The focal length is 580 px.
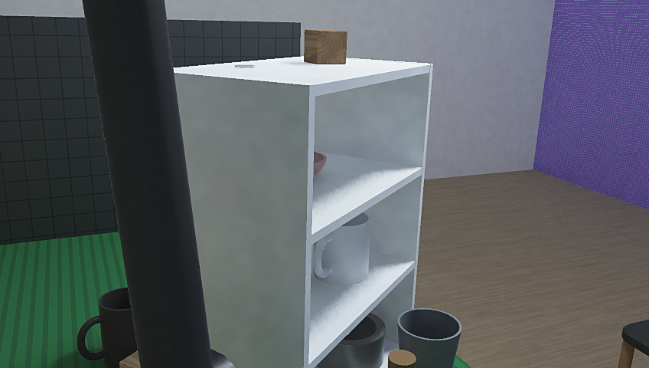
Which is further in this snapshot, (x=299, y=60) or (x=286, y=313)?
(x=299, y=60)

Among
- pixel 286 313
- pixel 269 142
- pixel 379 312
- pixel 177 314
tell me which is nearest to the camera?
pixel 177 314

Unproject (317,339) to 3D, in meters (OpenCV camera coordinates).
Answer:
(-0.007, 0.161, 0.608)

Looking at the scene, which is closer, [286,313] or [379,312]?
[286,313]

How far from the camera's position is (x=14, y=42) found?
1.102 meters

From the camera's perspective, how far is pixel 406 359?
62.6cm

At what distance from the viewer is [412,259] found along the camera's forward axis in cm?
81.1

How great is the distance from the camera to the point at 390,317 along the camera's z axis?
850 mm

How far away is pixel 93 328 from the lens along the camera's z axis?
2.915 ft

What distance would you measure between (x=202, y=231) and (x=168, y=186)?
0.174m

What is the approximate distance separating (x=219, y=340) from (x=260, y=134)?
0.226 m

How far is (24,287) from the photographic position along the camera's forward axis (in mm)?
1013

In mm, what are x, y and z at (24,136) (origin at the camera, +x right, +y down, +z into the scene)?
(-590, -94, 1152)

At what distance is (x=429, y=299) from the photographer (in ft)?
8.310

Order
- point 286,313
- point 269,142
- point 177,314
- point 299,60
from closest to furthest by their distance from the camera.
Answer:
1. point 177,314
2. point 269,142
3. point 286,313
4. point 299,60

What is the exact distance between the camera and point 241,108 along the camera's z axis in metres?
0.519

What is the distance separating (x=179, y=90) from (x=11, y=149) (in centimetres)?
76.8

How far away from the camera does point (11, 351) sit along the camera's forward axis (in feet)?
2.701

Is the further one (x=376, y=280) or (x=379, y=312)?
(x=379, y=312)

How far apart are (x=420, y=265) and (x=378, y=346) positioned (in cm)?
214.3

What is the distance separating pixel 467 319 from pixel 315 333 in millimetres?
1894

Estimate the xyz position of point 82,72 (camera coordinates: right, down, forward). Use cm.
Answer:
(-48.2, -22.2, 116.3)

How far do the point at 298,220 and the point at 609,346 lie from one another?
2.099 metres
